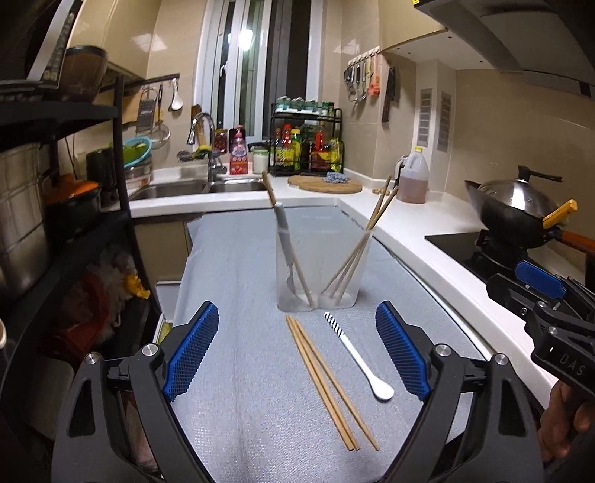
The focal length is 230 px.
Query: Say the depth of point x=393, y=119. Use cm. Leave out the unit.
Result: 87.6
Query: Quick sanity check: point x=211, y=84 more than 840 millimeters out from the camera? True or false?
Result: True.
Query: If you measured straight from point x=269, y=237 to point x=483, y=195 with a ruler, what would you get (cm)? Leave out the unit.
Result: 56.9
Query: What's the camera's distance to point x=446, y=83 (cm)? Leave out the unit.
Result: 69.7
